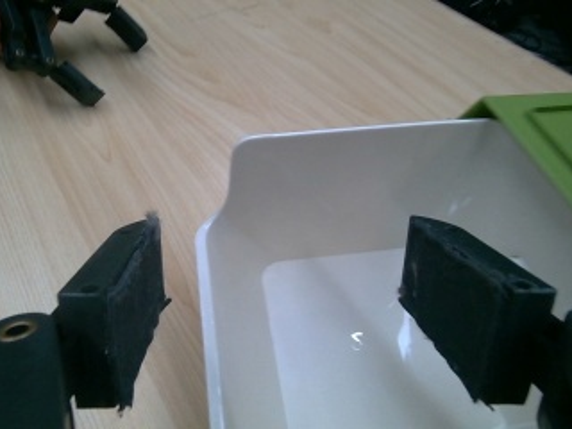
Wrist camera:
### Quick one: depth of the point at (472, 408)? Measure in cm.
around 22.9 cm

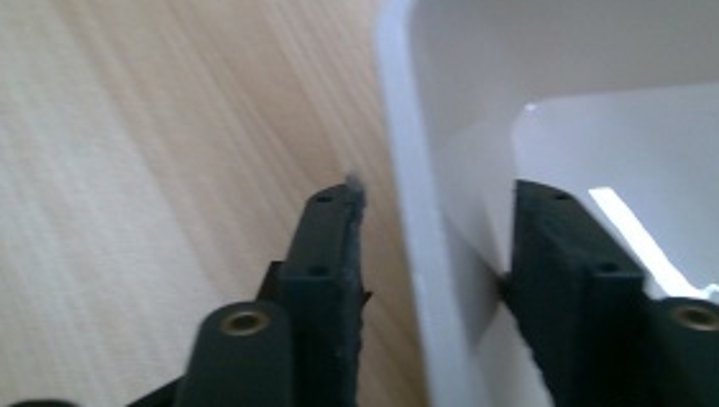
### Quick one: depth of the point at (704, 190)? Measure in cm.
around 15.2 cm

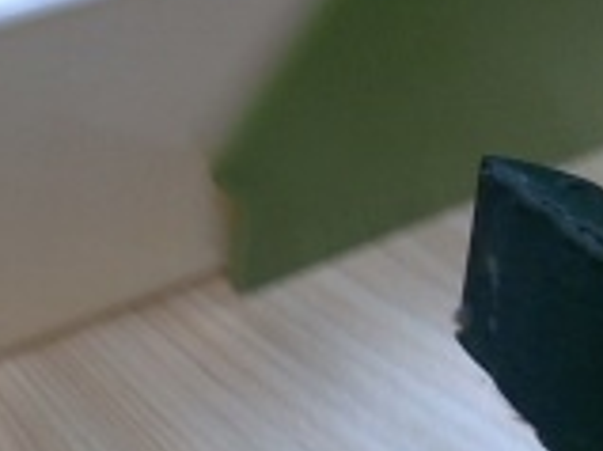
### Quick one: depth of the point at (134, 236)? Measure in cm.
around 18.3 cm

